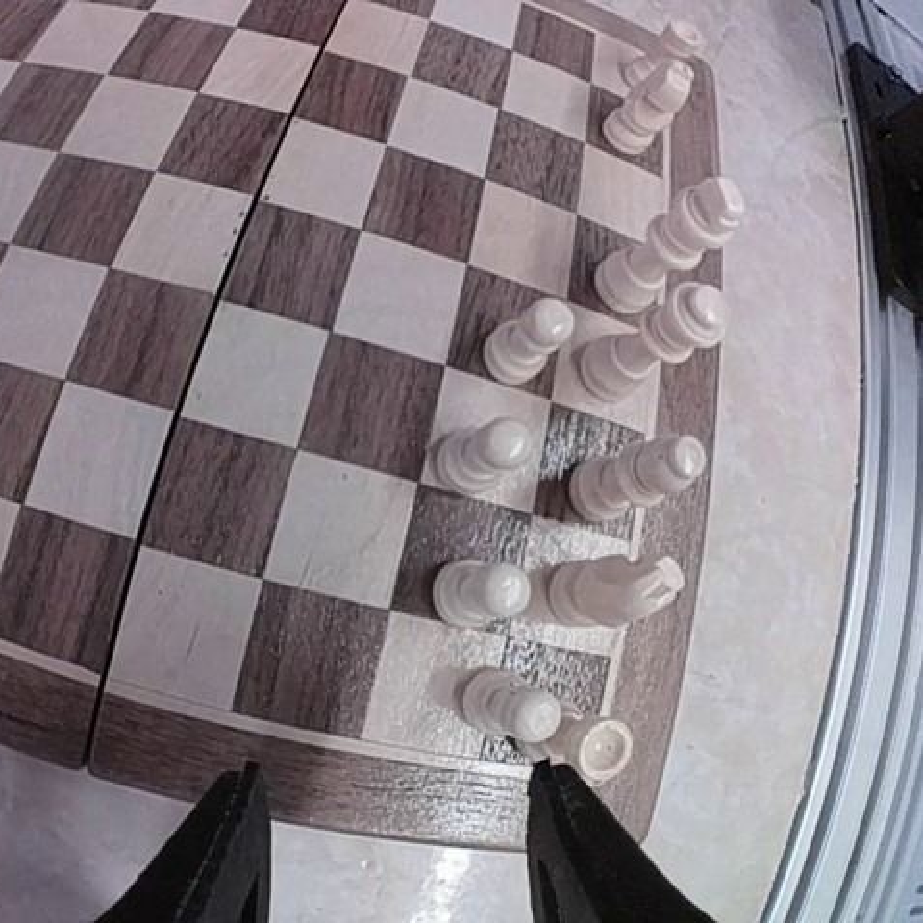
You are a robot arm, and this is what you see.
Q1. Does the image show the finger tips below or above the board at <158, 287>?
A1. below

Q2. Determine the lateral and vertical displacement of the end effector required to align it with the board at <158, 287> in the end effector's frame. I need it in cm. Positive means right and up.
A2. -5.7, 5.7

